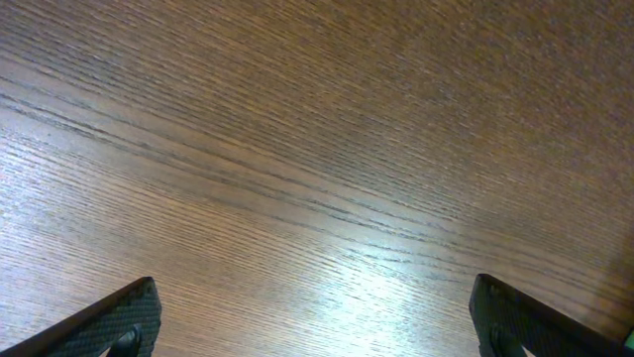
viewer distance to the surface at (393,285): 17.7 cm
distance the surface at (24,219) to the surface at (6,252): 2.3 cm
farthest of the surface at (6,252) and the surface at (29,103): the surface at (6,252)
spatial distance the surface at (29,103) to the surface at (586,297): 30.1 cm
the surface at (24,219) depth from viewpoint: 14.6 cm
